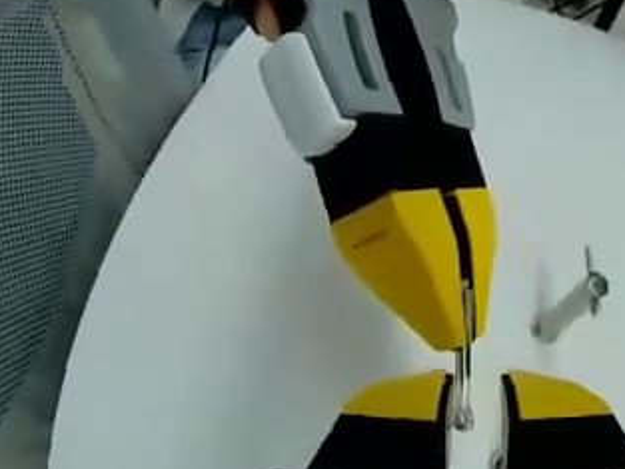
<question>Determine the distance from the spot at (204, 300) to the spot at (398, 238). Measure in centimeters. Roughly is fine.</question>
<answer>16 cm</answer>
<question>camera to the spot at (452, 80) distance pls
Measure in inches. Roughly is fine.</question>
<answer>5 in</answer>
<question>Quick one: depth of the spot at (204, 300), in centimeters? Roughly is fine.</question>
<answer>23 cm</answer>
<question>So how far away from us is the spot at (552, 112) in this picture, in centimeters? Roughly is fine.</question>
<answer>31 cm</answer>
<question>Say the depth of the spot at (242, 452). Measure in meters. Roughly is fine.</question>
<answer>0.19 m</answer>
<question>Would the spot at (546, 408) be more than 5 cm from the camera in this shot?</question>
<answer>Yes</answer>
